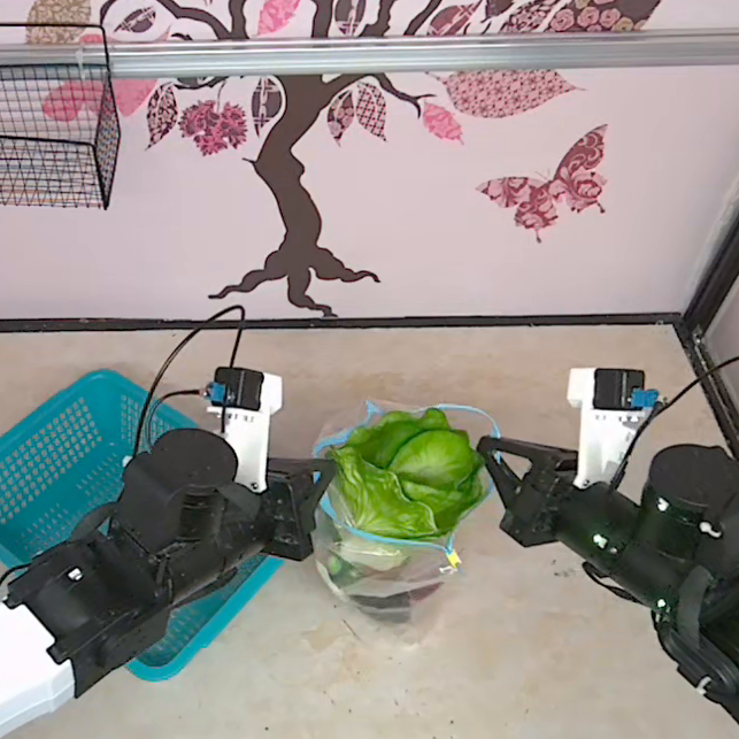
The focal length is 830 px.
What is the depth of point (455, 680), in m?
0.906
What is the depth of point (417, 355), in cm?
119.9
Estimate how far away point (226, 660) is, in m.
0.922
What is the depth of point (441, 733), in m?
0.866
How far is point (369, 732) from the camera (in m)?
0.869
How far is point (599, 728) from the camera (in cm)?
87.2
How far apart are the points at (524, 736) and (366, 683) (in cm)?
17.1
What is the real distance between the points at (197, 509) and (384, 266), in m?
0.784
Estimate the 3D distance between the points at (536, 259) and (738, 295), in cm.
29.1
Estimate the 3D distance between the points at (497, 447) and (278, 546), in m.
0.206
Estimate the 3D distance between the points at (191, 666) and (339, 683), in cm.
16.4
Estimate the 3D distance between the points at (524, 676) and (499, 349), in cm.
48.7
